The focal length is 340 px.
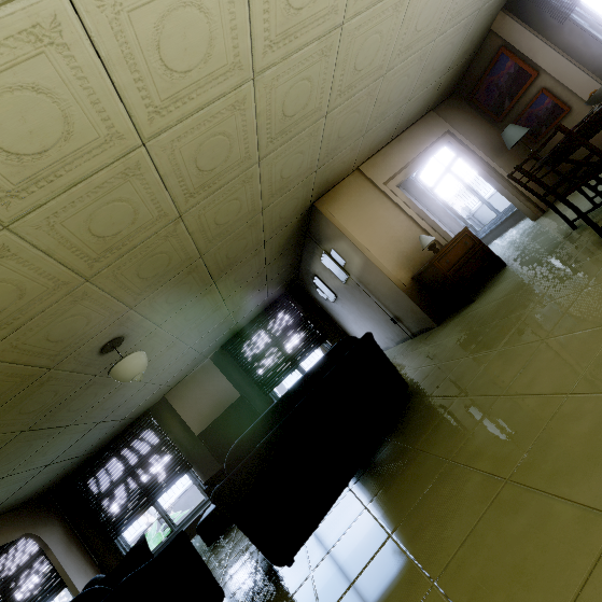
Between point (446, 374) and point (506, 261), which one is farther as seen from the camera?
point (506, 261)

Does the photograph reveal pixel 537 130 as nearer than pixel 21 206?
No

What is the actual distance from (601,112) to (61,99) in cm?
351

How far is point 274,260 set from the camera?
6510 millimetres

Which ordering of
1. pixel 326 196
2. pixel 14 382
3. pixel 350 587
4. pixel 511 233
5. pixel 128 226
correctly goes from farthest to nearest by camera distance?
1. pixel 511 233
2. pixel 326 196
3. pixel 14 382
4. pixel 128 226
5. pixel 350 587

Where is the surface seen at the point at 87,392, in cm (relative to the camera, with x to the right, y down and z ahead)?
(-302, 128, 502)

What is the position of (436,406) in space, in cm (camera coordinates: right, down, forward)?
(107, 82, 272)

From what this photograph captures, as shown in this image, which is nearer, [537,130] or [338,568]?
[338,568]

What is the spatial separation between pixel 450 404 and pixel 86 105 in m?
3.03

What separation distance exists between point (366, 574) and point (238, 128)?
321 cm

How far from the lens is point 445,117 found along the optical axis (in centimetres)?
636

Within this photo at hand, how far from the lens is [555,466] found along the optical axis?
4.29ft

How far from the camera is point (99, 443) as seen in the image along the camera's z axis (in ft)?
24.7

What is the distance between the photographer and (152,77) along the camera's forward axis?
2.06m

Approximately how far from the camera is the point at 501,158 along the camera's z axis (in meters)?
6.19

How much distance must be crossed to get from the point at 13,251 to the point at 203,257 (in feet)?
7.06

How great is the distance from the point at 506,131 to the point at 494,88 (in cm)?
89

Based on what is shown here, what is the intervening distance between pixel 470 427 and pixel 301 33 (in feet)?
10.1

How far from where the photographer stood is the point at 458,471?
1.79 m

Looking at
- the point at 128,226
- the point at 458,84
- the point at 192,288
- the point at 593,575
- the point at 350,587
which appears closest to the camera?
the point at 593,575

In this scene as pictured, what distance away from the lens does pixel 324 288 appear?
8.00 metres

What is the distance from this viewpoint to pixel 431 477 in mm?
1951

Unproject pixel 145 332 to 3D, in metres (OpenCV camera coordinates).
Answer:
(-2.15, 0.42, 4.86)
